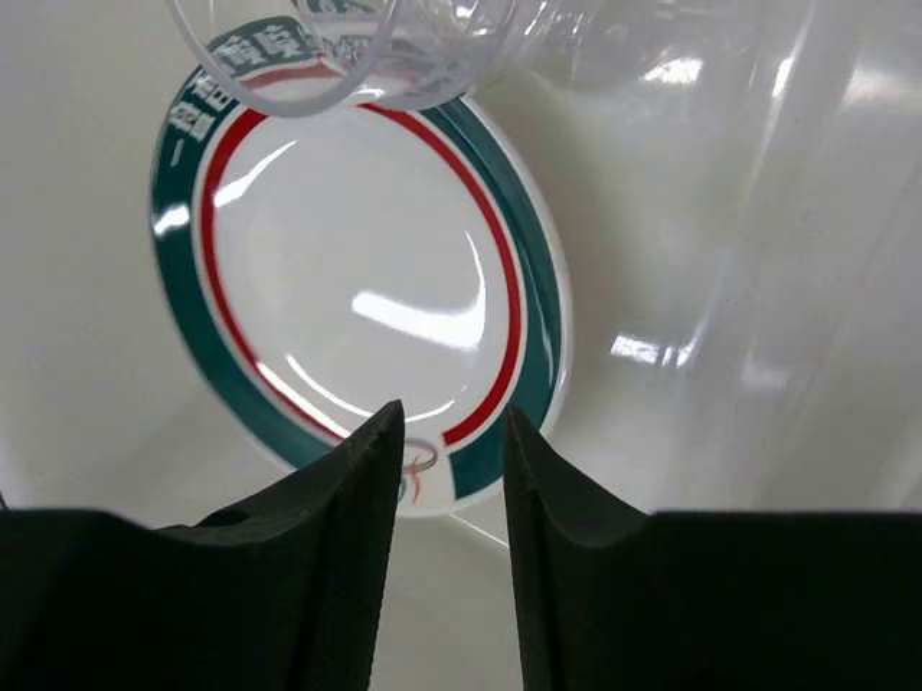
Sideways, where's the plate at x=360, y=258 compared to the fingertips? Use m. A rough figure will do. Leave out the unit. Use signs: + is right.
-0.04

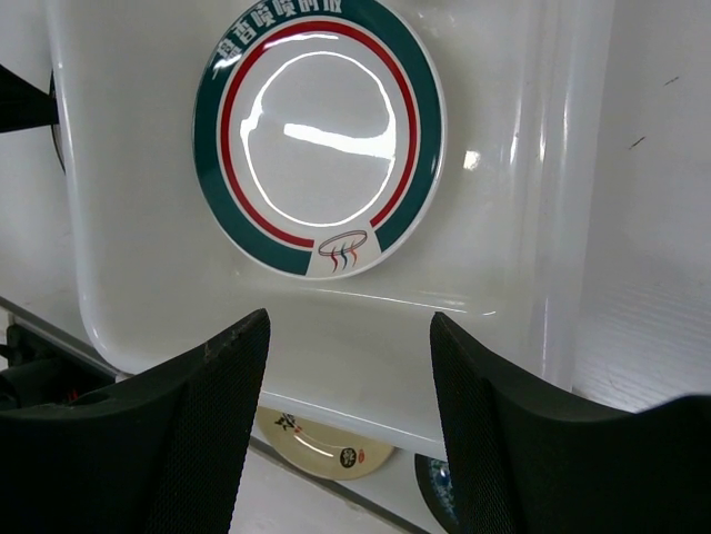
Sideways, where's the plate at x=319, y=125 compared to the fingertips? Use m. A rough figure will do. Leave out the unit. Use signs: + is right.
-0.03

